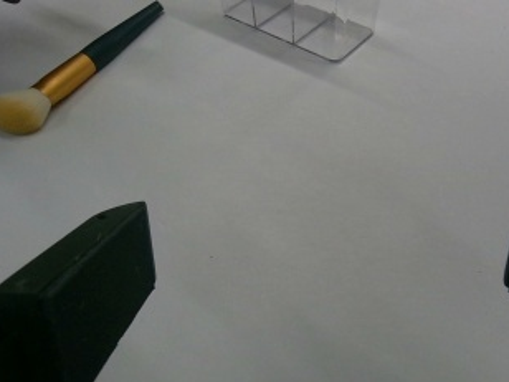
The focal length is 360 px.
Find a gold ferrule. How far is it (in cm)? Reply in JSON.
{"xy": [66, 78], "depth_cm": 25.7}
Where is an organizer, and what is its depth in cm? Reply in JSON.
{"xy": [326, 27], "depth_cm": 25.8}
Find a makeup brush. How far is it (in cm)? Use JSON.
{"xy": [17, 109], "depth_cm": 23.1}
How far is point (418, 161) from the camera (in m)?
0.22
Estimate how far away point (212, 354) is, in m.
0.16
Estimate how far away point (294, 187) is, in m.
0.21
